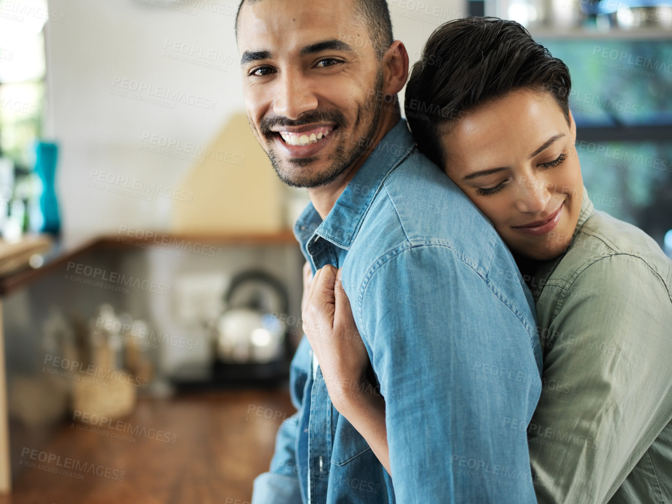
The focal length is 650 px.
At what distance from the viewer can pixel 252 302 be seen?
7.74 ft

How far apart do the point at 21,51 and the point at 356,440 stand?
8.72 feet

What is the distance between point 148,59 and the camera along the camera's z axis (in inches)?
93.7

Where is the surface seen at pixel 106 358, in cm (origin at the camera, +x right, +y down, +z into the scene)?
(-75, 35, 208)

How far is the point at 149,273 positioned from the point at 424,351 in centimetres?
206

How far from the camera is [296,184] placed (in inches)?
34.5

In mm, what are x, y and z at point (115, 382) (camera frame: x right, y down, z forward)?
(-710, 420, 2064)

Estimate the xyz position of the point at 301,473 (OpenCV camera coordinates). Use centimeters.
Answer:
(-5, 33, 95)

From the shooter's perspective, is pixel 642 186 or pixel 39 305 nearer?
pixel 39 305

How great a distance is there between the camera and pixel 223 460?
1699 mm

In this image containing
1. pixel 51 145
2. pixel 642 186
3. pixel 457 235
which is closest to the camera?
pixel 457 235

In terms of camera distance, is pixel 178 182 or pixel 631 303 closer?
pixel 631 303

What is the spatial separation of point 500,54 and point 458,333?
0.35 m

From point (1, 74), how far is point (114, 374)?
150 centimetres

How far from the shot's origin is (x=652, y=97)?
265 cm

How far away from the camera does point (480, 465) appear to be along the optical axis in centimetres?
55

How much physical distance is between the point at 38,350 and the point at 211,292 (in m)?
0.81

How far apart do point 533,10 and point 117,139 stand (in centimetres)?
156

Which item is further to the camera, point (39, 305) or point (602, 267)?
point (39, 305)

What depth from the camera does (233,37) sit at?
237 cm

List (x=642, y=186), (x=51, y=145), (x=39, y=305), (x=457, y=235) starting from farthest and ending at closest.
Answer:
1. (x=642, y=186)
2. (x=51, y=145)
3. (x=39, y=305)
4. (x=457, y=235)

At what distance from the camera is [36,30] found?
274cm

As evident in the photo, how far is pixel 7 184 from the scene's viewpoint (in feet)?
7.18
